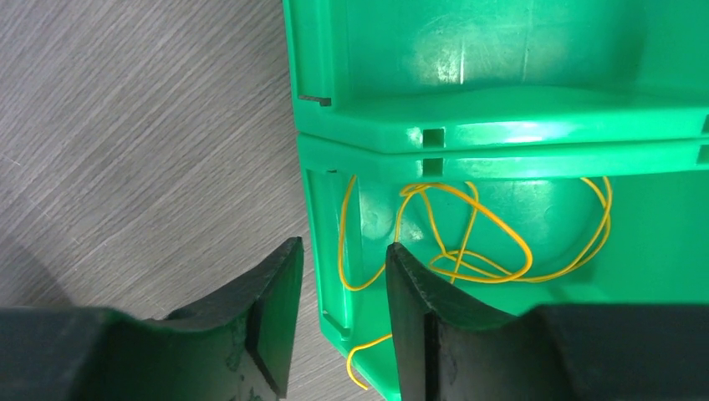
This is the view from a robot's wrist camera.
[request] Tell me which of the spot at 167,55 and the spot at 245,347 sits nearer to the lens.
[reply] The spot at 245,347.
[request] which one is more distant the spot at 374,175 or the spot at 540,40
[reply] The spot at 540,40.
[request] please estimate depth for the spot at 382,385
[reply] About 172 mm.
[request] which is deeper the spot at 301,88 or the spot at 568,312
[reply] The spot at 301,88.
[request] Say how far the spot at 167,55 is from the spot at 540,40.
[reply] About 191 mm.
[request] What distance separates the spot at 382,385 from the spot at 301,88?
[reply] About 143 mm.
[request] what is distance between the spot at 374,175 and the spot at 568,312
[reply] About 99 mm.
